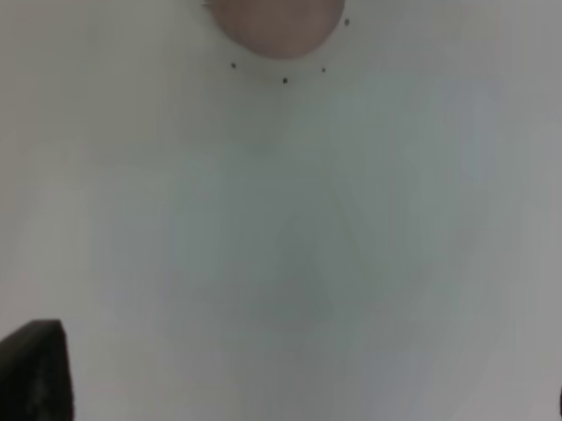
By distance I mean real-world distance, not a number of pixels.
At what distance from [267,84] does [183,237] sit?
96 millimetres

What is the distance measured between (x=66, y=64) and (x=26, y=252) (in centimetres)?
10.7

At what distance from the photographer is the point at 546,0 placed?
14.24 inches

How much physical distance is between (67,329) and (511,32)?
0.935ft

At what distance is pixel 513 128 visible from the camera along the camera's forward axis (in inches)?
13.64

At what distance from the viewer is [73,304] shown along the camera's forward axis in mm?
341

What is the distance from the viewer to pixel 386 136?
0.350 m

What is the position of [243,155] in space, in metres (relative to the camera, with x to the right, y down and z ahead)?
(-0.020, -0.030, 0.353)

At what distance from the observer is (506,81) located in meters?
0.353

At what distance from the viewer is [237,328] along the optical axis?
33.4cm

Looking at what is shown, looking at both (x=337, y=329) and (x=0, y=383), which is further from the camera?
(x=337, y=329)

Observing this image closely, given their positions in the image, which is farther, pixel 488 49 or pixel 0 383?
pixel 488 49

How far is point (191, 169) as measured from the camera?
1.159 feet

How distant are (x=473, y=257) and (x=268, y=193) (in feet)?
0.364

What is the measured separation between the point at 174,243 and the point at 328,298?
86 mm

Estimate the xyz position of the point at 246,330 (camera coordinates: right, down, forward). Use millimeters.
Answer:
(-17, 61, 333)

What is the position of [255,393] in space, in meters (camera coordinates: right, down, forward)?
(-0.013, 0.090, 0.327)

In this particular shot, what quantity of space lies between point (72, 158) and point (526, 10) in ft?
0.863

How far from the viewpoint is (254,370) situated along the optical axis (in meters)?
0.329

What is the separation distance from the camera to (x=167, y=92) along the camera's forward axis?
0.364 metres
